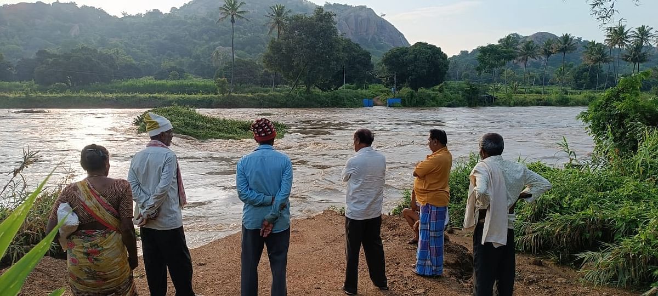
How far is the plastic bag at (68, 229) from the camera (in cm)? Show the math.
Endpoints: (61, 203), (65, 251)
Physical size: about 32.8 cm
Size in the image = sqrt((65 - 61)^2 + (251 - 203)^2) = 48 px
Focal length: about 460 px
Distance = focal length * physical size / size in the image = 460 * 32.8 / 48 = 314.3 cm
